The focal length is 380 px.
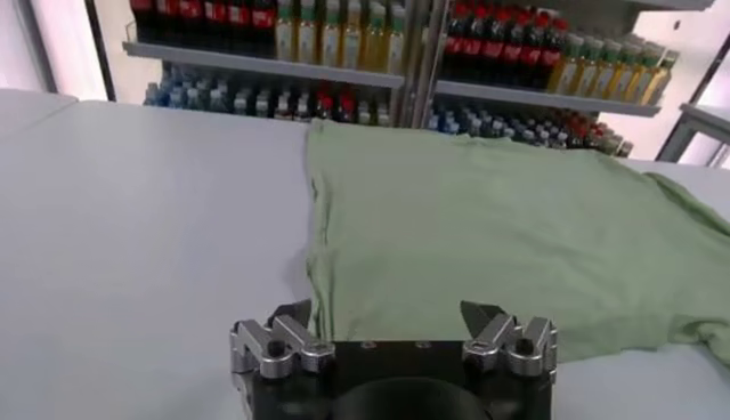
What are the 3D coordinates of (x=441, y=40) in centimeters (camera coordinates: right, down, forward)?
(23.2, -52.8, 112.9)

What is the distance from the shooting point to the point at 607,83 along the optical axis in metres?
1.351

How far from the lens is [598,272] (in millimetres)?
393

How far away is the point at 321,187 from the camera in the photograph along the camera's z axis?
0.445 m

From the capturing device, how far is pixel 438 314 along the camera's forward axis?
1.014 ft

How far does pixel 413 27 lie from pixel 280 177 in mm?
946

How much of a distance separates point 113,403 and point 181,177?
0.268 m

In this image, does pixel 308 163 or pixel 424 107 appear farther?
pixel 424 107

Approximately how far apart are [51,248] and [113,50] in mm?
1706

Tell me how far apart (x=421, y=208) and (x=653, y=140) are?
7.844ft

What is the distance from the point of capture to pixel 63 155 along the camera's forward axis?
43.5cm

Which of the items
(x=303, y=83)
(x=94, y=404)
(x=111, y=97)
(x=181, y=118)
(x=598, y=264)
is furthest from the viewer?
(x=303, y=83)

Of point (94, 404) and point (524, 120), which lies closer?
point (94, 404)

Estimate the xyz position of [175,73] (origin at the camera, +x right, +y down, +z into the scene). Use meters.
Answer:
(-0.716, -0.536, 1.408)

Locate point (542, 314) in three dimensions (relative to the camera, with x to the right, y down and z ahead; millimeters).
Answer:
(154, 85, 325)

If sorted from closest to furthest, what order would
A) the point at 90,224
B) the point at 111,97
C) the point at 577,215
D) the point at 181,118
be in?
1. the point at 90,224
2. the point at 577,215
3. the point at 181,118
4. the point at 111,97

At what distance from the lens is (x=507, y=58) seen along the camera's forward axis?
50.38 inches

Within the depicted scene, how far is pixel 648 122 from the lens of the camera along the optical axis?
2.081 meters

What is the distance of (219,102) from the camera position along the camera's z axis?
1.270 meters

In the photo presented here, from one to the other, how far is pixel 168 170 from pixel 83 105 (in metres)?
0.239

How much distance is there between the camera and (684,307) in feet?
1.192

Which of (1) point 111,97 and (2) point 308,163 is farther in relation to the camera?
(1) point 111,97

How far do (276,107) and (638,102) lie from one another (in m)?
1.339
